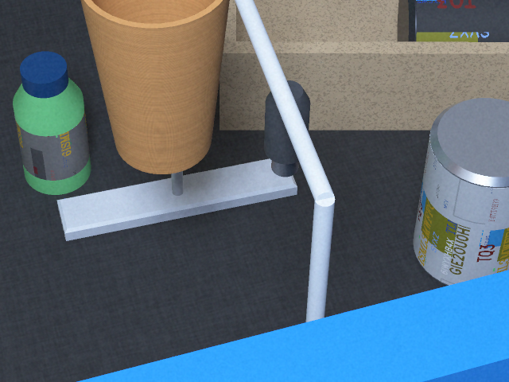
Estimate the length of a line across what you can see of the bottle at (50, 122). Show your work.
Actual size: about 4.5 cm
Edges: (17, 128), (85, 117)
Size in pixels = sqrt((85 - 17)^2 + (128 - 117)^2) = 69 px
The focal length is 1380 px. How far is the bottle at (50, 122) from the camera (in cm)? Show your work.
Distance from the camera = focal length * actual size / size in pixels = 1380 * 4.5 / 69 = 90.0 cm
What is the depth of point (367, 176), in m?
0.958
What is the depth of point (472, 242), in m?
0.852
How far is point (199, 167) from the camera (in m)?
0.961
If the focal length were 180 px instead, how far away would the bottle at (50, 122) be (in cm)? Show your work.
Distance from the camera = focal length * actual size / size in pixels = 180 * 4.5 / 69 = 11.7 cm
